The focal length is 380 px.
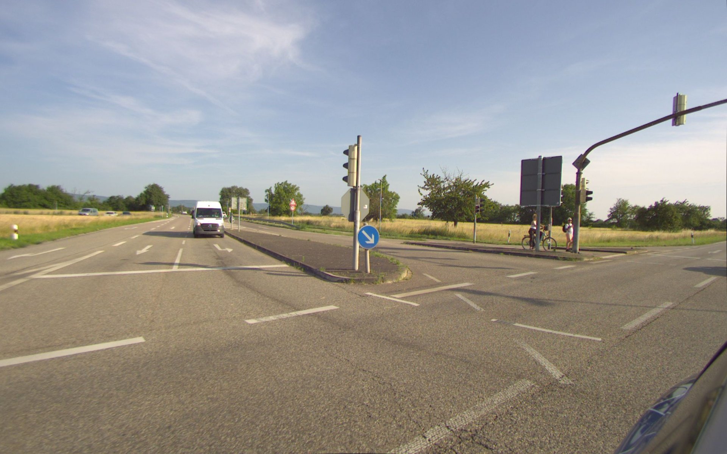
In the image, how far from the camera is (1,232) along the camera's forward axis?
2266 centimetres

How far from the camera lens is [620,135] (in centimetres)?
1606

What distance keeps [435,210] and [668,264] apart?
112 ft

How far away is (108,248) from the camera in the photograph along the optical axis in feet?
57.7

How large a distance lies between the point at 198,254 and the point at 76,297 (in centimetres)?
845

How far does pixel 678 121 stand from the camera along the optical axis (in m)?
14.6

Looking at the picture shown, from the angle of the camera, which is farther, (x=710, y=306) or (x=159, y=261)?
(x=159, y=261)

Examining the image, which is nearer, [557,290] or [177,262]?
[557,290]

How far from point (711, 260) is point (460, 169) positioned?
3345 centimetres

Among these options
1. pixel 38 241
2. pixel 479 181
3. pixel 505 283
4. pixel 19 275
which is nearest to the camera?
pixel 505 283

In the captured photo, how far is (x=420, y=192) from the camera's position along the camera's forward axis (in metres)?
44.8

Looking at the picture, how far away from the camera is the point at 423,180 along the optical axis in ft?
163

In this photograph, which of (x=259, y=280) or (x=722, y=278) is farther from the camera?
(x=722, y=278)

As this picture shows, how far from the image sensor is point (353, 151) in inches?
412

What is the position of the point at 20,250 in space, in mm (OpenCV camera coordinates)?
(-15337, 1208, 17038)

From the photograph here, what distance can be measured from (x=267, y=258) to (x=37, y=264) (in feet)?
23.6

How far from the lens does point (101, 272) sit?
1033 cm

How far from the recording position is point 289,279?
9633 mm

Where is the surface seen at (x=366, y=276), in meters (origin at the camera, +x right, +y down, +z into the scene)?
(0.19, 1.27, 9.16)

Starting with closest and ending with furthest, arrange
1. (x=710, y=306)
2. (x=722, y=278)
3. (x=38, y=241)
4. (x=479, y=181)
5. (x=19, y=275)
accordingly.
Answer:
(x=710, y=306), (x=19, y=275), (x=722, y=278), (x=38, y=241), (x=479, y=181)

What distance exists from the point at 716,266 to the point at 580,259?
433 cm

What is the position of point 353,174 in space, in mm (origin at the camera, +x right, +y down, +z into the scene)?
(-146, -1289, 10504)

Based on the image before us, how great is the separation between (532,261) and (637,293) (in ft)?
19.5
